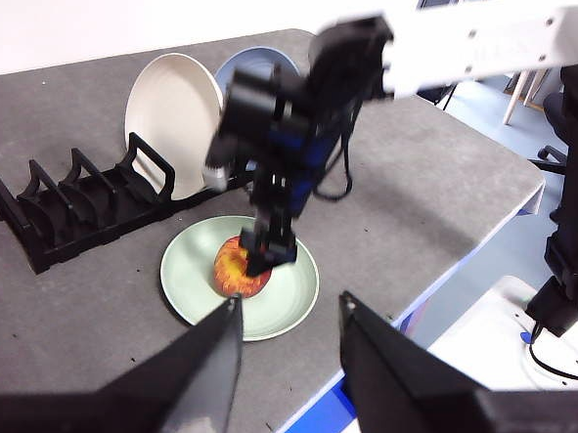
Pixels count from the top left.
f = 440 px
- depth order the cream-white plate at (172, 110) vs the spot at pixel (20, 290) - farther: The cream-white plate at (172, 110)
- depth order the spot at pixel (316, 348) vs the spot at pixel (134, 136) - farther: The spot at pixel (134, 136)
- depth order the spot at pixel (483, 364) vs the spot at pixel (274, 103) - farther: The spot at pixel (483, 364)
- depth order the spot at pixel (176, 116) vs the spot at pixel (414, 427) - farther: The spot at pixel (176, 116)
